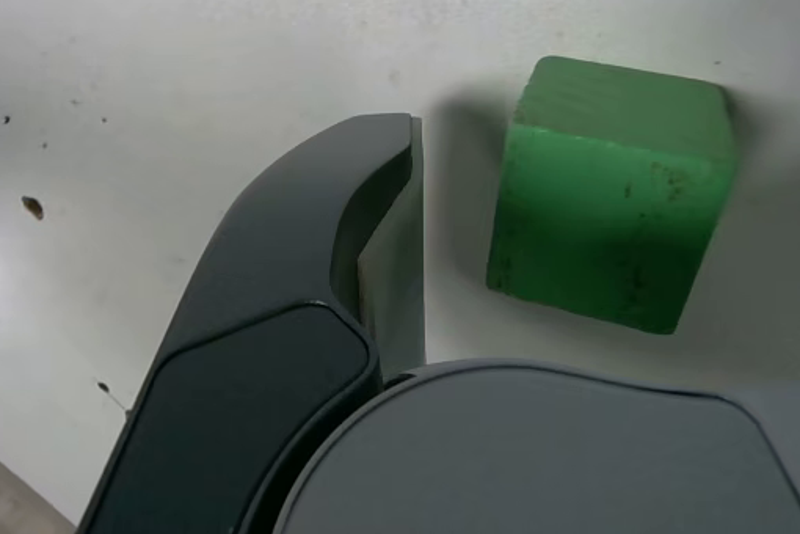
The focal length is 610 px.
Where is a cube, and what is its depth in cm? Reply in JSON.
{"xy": [612, 192], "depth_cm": 10.3}
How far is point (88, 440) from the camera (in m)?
0.32
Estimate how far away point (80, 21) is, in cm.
17.8
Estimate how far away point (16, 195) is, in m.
0.23
